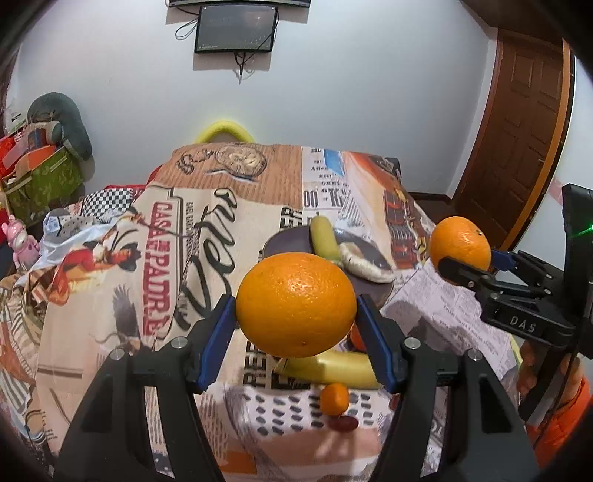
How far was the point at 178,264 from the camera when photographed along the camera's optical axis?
29.1 centimetres

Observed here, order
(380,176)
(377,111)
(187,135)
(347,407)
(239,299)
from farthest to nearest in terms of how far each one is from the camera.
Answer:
(377,111) > (187,135) > (380,176) > (347,407) > (239,299)

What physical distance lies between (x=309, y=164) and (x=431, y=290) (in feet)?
1.39

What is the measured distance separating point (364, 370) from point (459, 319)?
0.696 ft

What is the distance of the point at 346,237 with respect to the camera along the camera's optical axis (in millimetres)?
388

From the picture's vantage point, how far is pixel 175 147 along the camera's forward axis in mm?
1105

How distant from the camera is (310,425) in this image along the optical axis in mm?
162

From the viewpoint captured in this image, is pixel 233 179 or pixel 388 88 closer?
pixel 233 179

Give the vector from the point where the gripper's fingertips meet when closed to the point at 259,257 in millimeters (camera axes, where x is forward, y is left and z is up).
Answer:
(206, 56, 7)

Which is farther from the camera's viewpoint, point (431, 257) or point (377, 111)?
point (377, 111)

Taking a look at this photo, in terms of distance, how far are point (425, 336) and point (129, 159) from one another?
154.4cm

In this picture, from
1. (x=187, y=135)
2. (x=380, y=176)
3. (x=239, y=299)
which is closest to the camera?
(x=239, y=299)

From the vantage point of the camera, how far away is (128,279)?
0.23m

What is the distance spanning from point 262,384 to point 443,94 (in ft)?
6.63

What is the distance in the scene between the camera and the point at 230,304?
4.04 inches

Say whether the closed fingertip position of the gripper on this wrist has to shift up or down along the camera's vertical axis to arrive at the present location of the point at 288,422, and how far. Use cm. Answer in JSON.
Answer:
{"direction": "down", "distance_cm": 13.8}

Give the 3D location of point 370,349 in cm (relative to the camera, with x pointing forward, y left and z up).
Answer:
(8.5, -3.1, -4.7)

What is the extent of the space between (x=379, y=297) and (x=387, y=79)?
57.71 inches

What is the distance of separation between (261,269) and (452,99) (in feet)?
6.82

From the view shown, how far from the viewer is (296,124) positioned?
4.032 feet

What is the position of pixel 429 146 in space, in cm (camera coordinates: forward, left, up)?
(154.2, -109.1, 76.2)

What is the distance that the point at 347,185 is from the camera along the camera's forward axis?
1.701 feet

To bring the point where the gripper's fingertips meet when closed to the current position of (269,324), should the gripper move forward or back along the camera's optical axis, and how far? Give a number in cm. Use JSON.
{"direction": "back", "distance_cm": 3.5}

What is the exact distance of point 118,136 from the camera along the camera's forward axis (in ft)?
3.02

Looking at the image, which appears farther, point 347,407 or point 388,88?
point 388,88

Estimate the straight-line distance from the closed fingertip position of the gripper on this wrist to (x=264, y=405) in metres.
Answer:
0.14

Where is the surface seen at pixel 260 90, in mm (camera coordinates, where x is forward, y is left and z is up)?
(1043, 199, 811)
